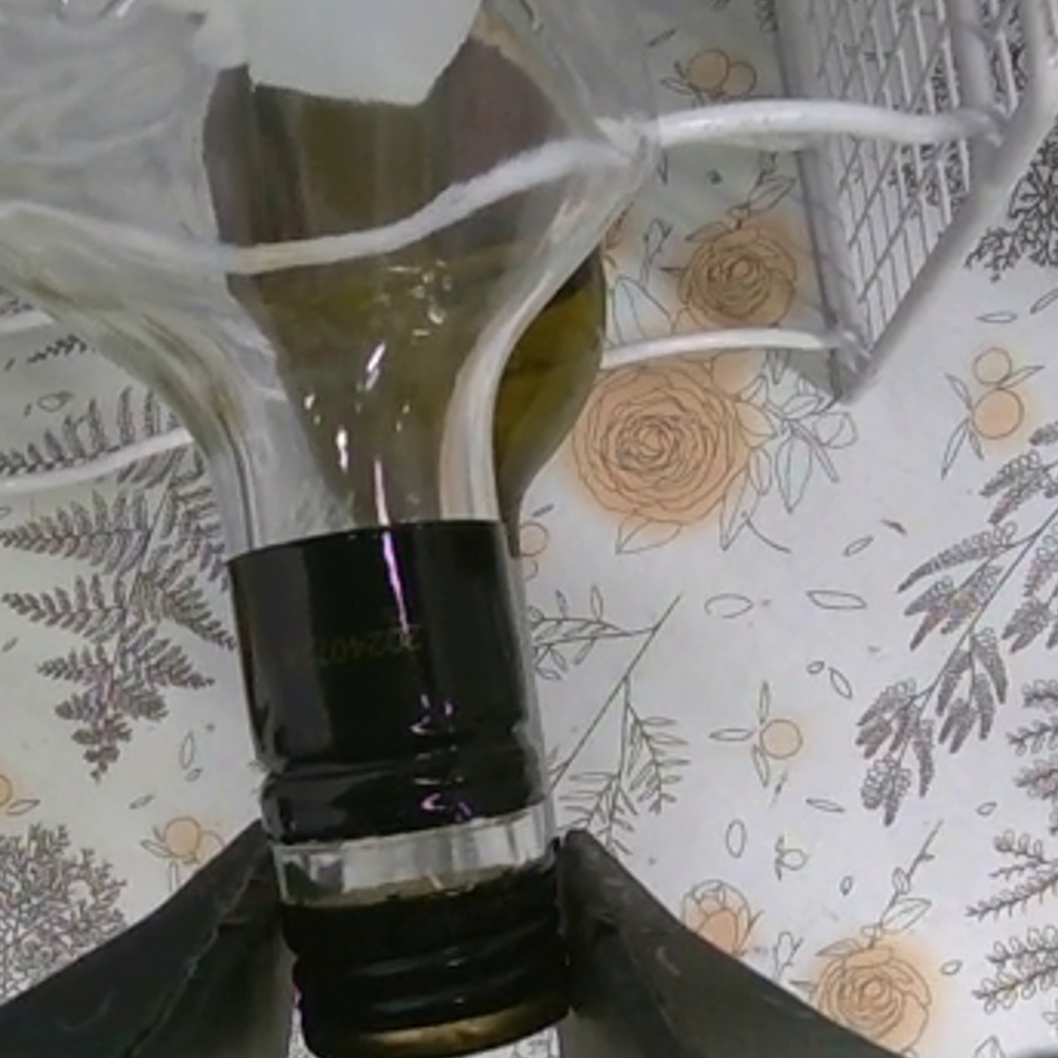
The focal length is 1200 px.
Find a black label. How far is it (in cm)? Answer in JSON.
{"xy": [382, 644], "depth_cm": 11.2}
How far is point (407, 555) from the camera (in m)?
0.112
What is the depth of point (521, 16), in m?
0.104
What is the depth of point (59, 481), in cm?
31.3
